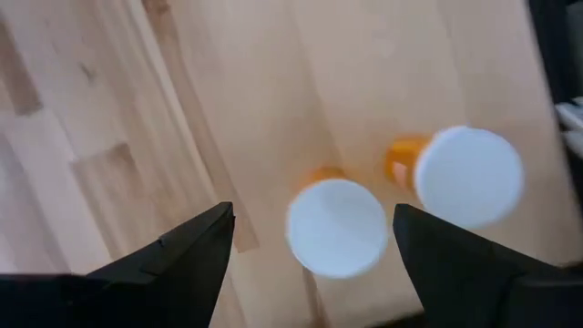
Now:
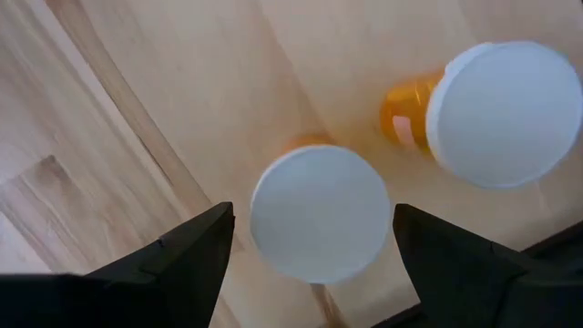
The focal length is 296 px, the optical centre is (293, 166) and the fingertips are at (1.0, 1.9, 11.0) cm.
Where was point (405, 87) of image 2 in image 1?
[406, 143]
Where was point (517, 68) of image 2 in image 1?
[479, 149]
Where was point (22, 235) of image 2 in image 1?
[88, 205]
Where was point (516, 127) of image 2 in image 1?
[475, 189]
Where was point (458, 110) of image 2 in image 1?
[437, 172]
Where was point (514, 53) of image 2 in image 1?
[477, 138]
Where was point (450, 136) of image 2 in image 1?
[430, 187]
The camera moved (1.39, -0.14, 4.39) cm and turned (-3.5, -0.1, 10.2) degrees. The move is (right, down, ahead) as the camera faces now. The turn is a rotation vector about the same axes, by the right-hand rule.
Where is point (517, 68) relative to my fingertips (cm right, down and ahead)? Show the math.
Match in image 1: (479, 149)
Lens distortion: small
Without the rotation = (479, 149) rotated by (3.5, 0.1, -10.2) degrees = (474, 98)
Disparity in x = 474 - 517 = -43 px
Pixels from centre = 474 - 293 = 181 px
Depth = (focal length * move right - pixels from centre * move ahead) / disparity = (296 * 1.39 - 181 * 4.39) / (-43) = (411.44 - 794.59) / (-43) = -383.15 / (-43) = 8.9 cm
Right of the camera = (x - centre x) * depth / focal length = (517 - 293) * 8.9 / 296 = 6.7 cm
Down from the camera = (y - centre y) * depth / focal length = (68 - 166) * 8.9 / 296 = -2.9 cm
Offset = (right, down, depth) - fingertips = (6.7, -2.9, 8.9) - (1.0, 1.9, 11.0) = (5.7, -4.8, -2.1) cm
Is that point where the fingertips would close? no
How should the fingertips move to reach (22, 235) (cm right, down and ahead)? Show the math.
Match in image 1: (88, 205)
Lens distortion: small
Without the rotation = (88, 205) rotated by (3.5, 0.1, -10.2) degrees = (99, 222)
Disparity in x = 99 - 22 = 77 px
Pixels from centre = 99 - 293 = -194 px
Depth = (focal length * move right - pixels from centre * move ahead) / disparity = (296 * 1.39 - (-194) * 4.39) / 77 = (411.44 - (-851.66)) / 77 = 1263.1 / 77 = 16.4 cm
Right of the camera ~ -15.2 cm
Down from the camera ~ 3.9 cm
Offset = (right, down, depth) - fingertips = (-15.2, 3.9, 16.4) - (1.0, 1.9, 11.0) = (-16.2, 2.0, 5.4) cm
Is that point where the fingertips would close? no
